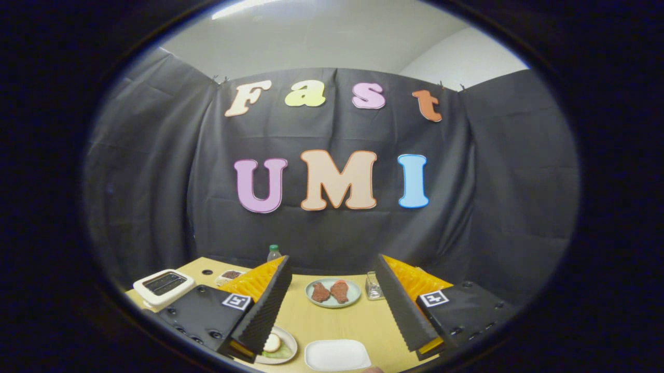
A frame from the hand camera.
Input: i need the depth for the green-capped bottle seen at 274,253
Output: 20.4 in.
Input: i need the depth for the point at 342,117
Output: 30.1 in.
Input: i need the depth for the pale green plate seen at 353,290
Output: 20.9 in.
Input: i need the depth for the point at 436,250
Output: 30.5 in.
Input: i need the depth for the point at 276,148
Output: 30.0 in.
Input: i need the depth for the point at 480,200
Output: 26.7 in.
